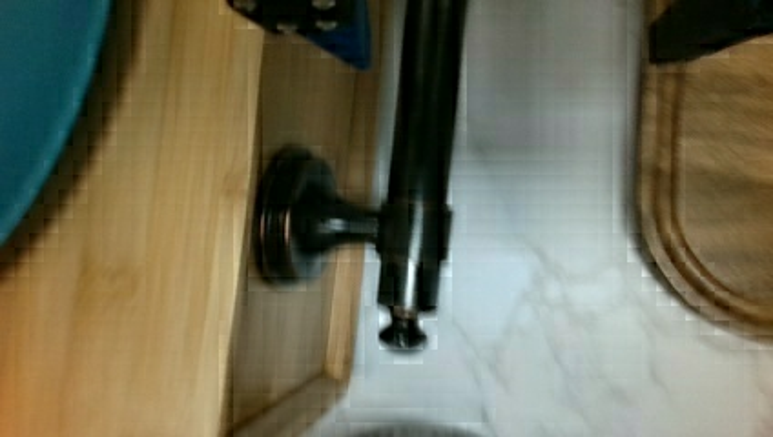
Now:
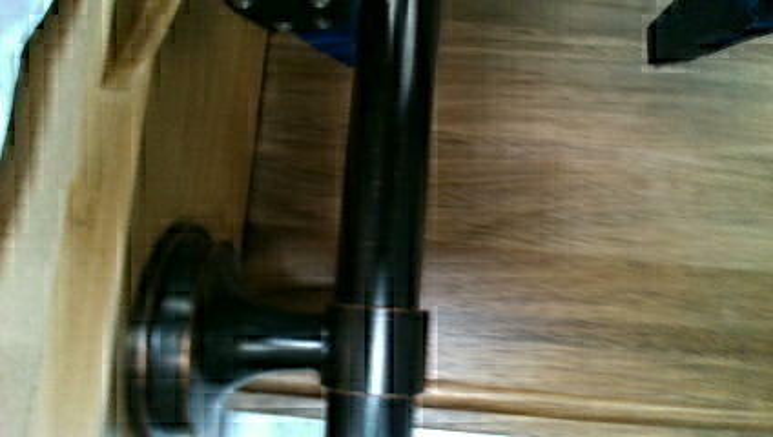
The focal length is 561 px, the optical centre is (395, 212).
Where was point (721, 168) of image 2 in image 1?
out of view
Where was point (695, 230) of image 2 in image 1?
out of view
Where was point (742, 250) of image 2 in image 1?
out of view
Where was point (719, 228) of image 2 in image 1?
out of view
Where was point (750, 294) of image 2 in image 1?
out of view
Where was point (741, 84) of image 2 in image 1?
out of view
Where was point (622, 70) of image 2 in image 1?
out of view
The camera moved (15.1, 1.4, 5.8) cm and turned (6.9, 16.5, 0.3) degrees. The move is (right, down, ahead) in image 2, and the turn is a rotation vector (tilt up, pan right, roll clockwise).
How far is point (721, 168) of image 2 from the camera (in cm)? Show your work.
Match in image 1: out of view, so can't triangulate
Estimated depth ≈ 21.2 cm
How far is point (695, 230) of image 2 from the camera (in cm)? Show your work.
Match in image 1: out of view, so can't triangulate
Estimated depth ≈ 20.8 cm
